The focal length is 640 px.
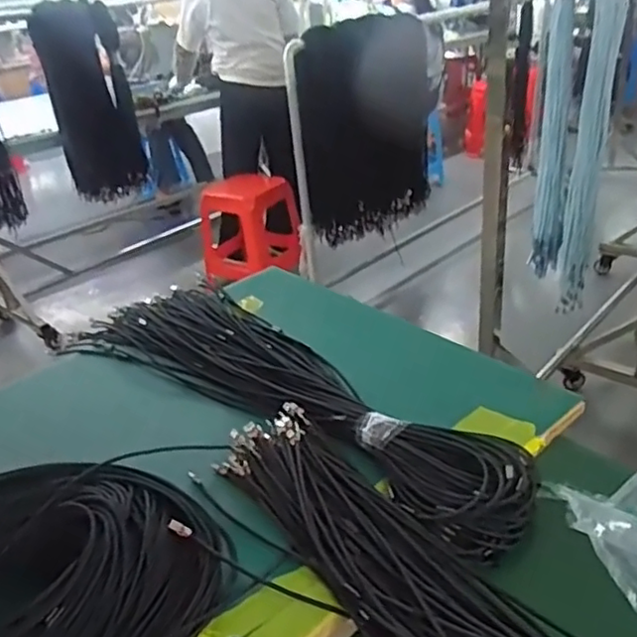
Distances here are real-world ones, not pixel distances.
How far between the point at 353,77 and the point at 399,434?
6.171ft

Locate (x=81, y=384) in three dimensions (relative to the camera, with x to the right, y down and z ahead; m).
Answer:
(-0.328, 0.092, 0.899)

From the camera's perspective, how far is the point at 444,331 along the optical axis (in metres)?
2.766

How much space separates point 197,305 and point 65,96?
1.976 meters

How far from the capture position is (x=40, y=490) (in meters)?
0.591

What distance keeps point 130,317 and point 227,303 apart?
6.39 inches

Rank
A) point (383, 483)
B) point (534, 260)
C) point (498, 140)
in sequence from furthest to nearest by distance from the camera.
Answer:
point (534, 260), point (498, 140), point (383, 483)

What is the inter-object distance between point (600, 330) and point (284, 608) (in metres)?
1.769

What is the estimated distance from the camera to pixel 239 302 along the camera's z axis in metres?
1.013

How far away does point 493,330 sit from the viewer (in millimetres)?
1399

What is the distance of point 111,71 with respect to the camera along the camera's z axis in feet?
8.845

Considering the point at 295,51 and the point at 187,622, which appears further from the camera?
the point at 295,51

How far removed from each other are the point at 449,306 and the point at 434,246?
0.265 m

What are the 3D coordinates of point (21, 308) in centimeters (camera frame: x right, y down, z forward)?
(-118.7, -4.0, 261.2)

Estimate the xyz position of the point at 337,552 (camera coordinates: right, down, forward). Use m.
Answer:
(0.017, 0.205, 0.556)

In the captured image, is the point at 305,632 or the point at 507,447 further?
the point at 507,447

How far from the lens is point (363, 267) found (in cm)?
261.2

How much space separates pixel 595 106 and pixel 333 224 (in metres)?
1.165

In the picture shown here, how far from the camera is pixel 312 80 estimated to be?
2.204 meters

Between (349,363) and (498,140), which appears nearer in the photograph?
(349,363)

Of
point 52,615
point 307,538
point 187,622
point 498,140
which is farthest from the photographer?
point 498,140

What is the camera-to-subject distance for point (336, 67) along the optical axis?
2230 millimetres

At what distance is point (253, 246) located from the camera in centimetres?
269.0
